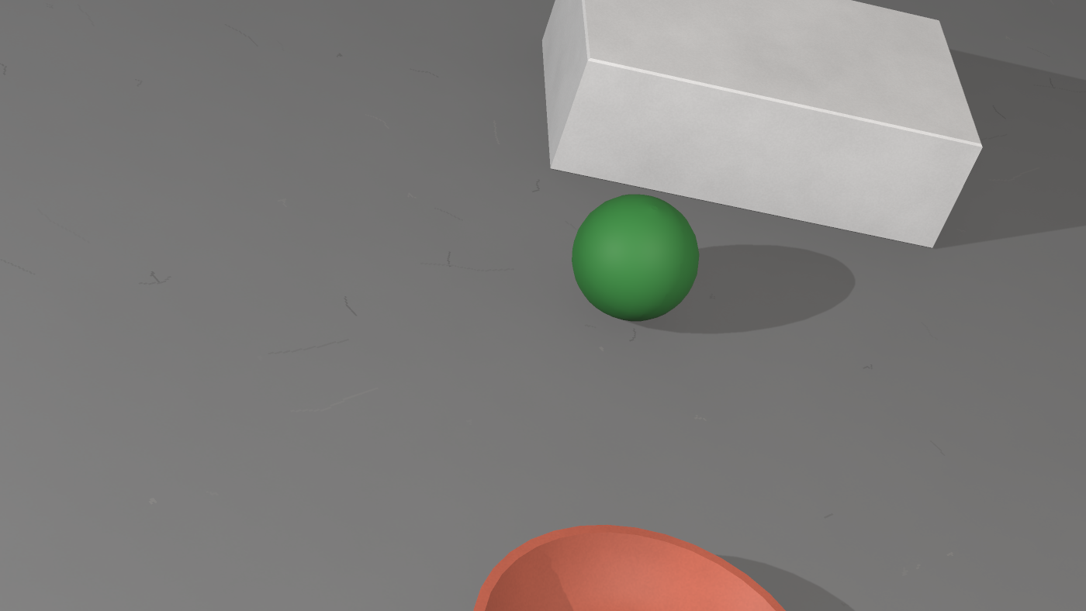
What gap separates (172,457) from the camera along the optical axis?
0.61 metres

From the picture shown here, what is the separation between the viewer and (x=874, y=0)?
0.95 m

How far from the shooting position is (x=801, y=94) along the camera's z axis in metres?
0.77

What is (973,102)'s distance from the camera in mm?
904

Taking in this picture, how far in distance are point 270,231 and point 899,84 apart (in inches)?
9.81

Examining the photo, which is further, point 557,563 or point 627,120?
point 627,120

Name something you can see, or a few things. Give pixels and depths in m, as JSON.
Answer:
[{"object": "box", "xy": [764, 108], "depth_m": 0.763}]

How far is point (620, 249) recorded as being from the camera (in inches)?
27.22

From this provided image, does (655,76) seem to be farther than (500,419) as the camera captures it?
Yes

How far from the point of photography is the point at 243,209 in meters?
0.71

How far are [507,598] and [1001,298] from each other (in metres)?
0.29

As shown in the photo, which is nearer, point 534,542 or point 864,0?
point 534,542

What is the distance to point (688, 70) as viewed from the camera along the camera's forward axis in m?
0.76

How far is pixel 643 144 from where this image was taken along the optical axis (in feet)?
2.53

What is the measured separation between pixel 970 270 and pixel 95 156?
0.33m

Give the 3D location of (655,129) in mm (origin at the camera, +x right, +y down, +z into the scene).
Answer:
(41, -64, 767)

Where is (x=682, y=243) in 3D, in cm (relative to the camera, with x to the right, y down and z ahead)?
(4.6, -2.0, 69.7)

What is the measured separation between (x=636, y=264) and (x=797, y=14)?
17.2 centimetres
